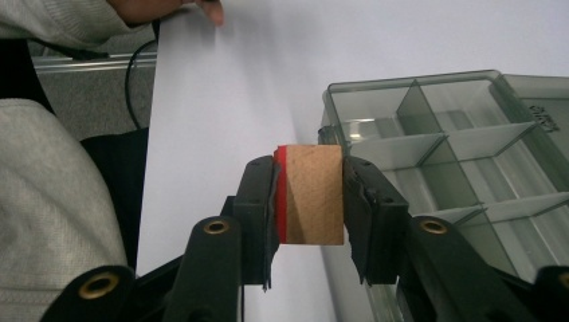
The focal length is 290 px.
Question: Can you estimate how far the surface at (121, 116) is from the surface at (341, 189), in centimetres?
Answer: 107.7

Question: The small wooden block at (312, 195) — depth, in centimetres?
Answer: 9.1

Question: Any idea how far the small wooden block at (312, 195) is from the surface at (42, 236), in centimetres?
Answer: 20.8

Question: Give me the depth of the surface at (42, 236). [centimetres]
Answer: 19.8

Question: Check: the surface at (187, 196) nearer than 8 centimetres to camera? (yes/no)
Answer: No

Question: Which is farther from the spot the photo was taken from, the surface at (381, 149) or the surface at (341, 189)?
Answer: surface at (381, 149)

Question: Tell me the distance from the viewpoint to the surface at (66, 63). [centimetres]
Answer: 109.7

